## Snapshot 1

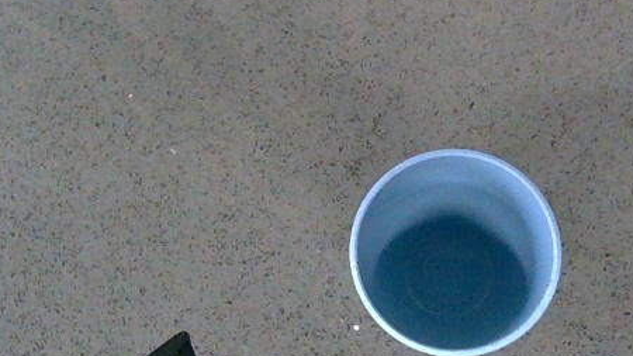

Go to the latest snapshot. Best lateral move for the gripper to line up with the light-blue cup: right.
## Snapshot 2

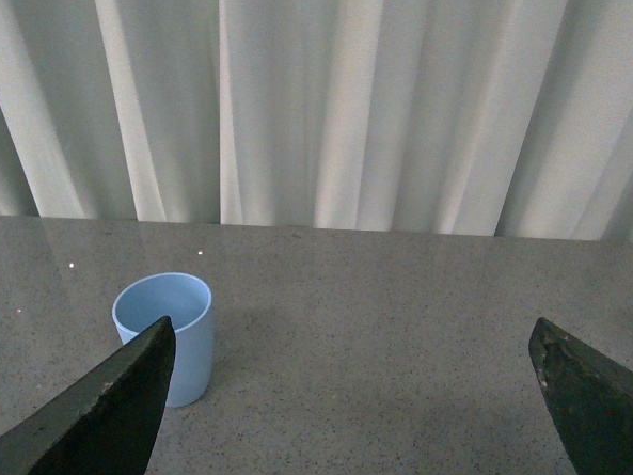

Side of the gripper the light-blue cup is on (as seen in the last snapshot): left
